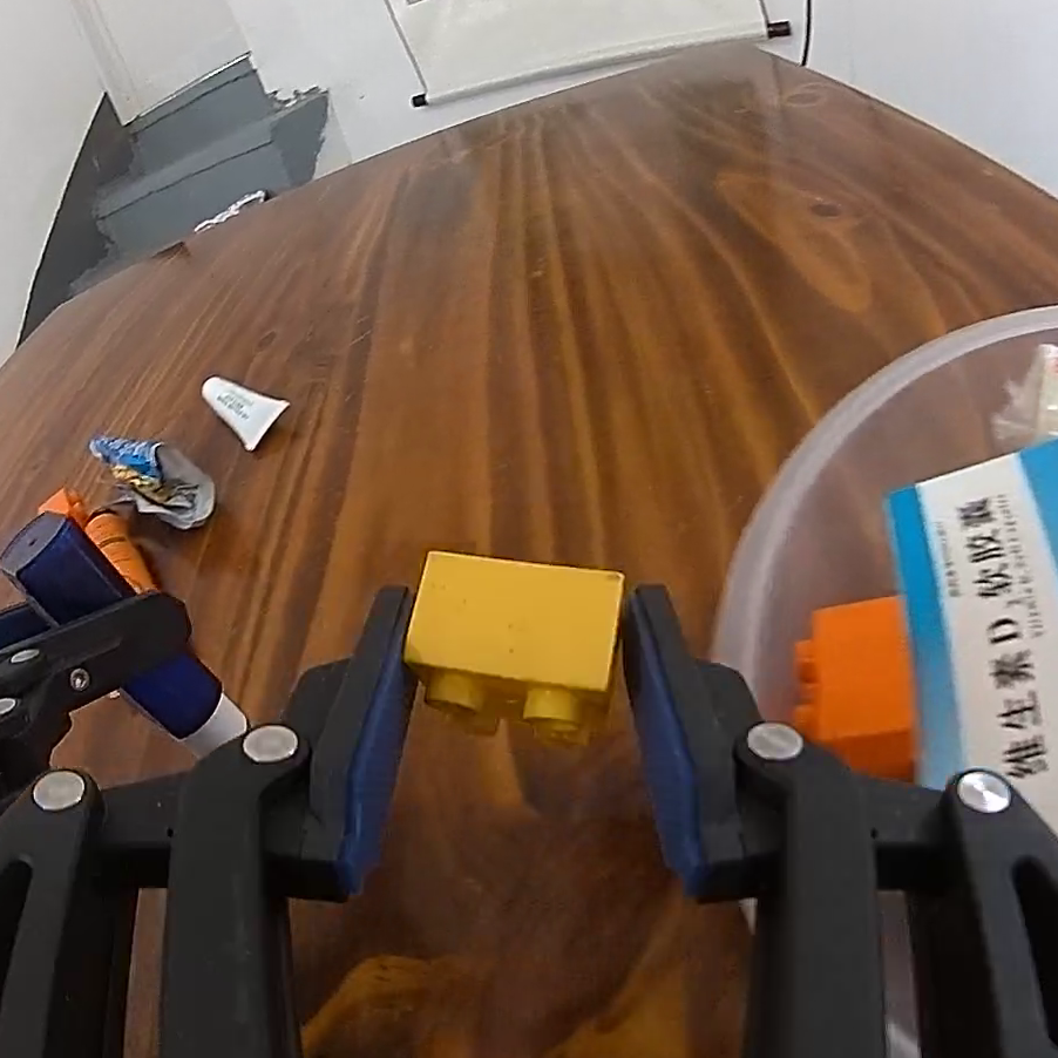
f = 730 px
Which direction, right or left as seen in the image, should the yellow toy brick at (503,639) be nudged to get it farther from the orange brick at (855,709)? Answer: Left
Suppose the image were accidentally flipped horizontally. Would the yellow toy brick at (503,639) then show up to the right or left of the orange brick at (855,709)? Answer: Right
